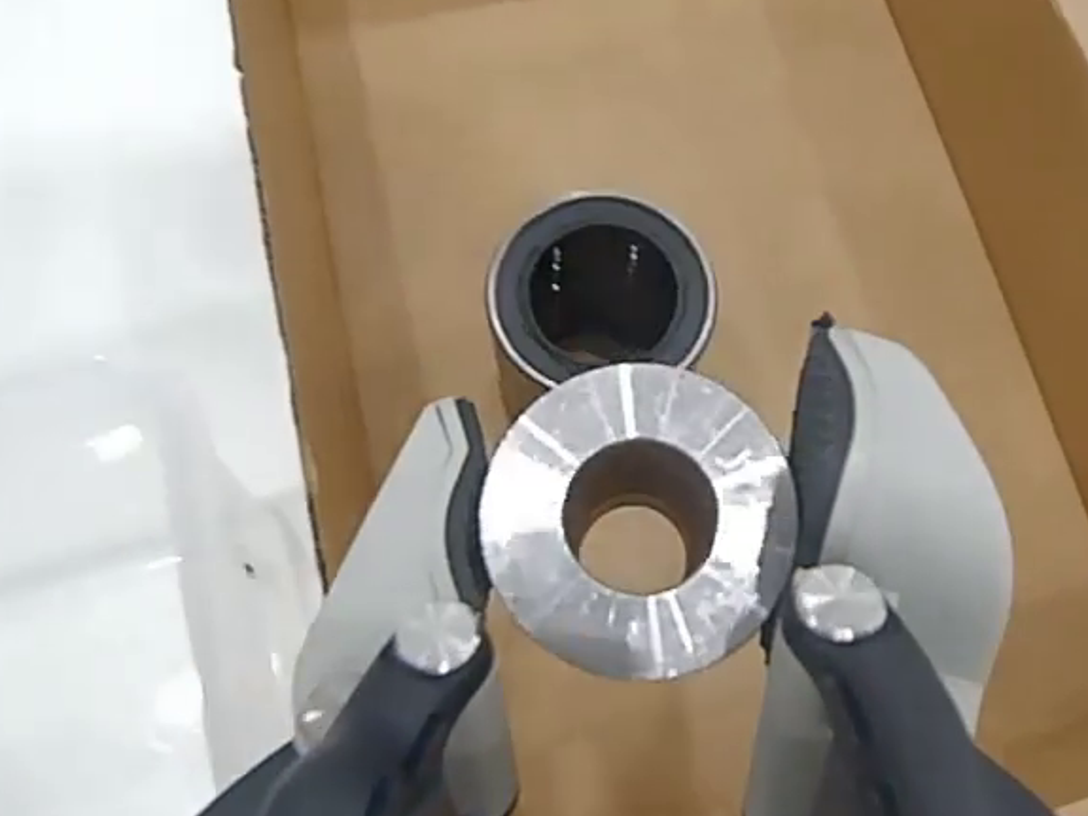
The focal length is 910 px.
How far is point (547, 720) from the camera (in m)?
0.237
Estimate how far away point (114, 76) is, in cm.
28.3
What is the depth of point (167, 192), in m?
0.274
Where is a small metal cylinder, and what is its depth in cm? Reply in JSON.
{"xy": [595, 277], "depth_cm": 21.6}
